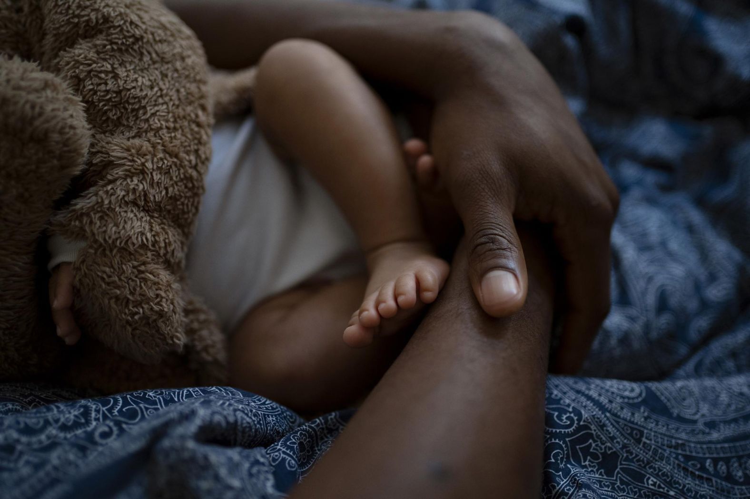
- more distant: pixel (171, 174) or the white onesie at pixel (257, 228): white onesie at pixel (257, 228)
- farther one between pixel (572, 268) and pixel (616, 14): pixel (616, 14)
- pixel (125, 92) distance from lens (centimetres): 22.2
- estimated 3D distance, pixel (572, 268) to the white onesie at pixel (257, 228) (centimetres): 13.3
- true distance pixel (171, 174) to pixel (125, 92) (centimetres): 3.2
